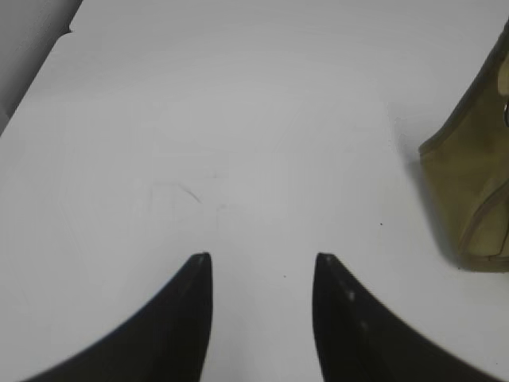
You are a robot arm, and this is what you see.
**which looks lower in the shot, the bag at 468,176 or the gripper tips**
The gripper tips.

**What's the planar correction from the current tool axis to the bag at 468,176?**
0.206 meters to the right, 0.062 meters down.

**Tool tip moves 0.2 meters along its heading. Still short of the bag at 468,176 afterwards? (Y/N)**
Y.

